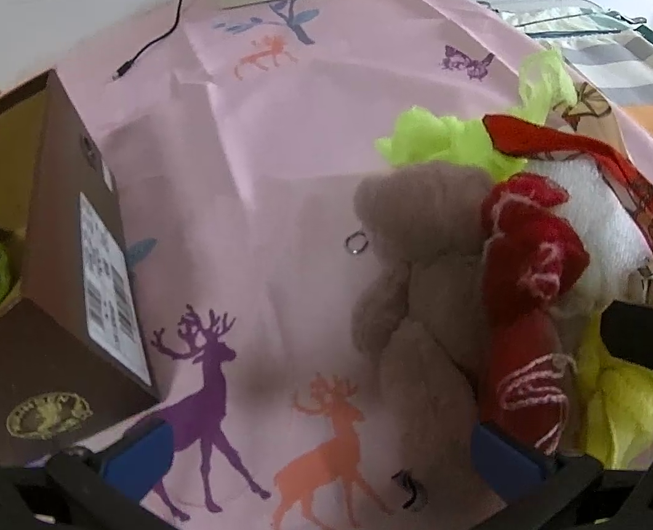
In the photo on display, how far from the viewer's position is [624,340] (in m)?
0.115

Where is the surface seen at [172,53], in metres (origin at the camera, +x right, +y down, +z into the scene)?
(-0.159, -0.225, 0.424)

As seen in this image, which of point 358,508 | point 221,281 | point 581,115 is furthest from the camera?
point 221,281

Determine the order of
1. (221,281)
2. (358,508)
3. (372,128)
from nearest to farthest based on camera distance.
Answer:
(358,508) → (221,281) → (372,128)

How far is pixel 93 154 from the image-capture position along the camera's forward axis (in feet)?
0.916

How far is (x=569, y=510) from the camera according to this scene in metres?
0.068

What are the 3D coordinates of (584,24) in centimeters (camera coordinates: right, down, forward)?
(42.6, -41.7, 60.4)

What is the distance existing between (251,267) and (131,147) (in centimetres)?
17.6

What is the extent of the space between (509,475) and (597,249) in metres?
0.125

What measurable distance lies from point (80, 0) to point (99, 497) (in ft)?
2.020

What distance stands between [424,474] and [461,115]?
250mm

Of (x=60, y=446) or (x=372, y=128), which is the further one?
(x=372, y=128)

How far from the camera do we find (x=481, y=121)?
0.773 feet

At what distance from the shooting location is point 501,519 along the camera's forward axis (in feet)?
0.209

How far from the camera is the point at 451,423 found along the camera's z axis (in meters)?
0.162

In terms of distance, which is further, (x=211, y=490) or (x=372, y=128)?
(x=372, y=128)

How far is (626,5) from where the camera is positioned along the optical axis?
2.592ft

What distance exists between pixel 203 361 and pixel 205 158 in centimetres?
15.3

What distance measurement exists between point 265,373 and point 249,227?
0.093 m

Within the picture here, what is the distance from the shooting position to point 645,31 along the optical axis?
544mm

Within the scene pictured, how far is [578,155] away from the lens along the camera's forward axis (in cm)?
18.8

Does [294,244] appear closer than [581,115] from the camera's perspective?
No

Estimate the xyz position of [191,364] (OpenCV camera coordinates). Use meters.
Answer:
(-0.071, 0.052, 0.230)
